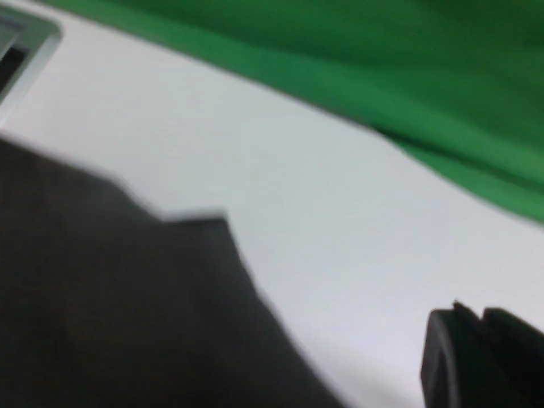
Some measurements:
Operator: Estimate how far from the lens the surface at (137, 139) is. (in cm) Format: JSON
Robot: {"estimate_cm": 23.8}
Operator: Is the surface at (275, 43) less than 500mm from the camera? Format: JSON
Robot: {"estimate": true}
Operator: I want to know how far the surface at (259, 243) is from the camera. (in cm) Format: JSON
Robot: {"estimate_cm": 21.5}
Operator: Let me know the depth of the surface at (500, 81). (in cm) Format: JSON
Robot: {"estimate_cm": 20.0}
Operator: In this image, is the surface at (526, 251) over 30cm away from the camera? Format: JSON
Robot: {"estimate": false}
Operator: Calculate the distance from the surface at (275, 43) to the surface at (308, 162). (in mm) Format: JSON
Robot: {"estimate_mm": 58}
